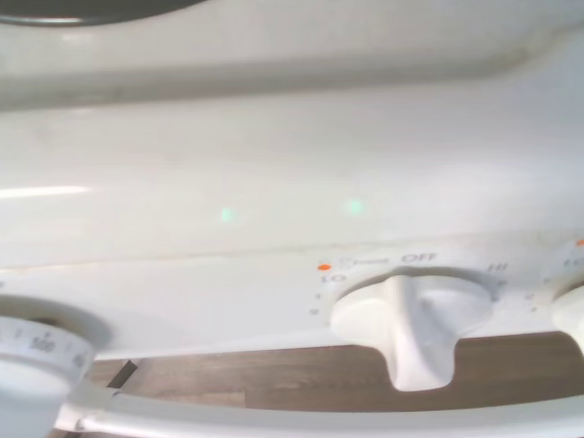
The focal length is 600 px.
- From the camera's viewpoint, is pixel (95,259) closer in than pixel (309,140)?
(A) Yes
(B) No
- B
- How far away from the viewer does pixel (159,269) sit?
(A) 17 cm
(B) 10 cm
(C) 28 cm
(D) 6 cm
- A
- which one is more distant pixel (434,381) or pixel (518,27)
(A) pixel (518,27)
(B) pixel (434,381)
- B
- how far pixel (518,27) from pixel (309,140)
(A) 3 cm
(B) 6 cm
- B
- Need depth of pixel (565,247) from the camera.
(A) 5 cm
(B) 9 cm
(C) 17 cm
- C
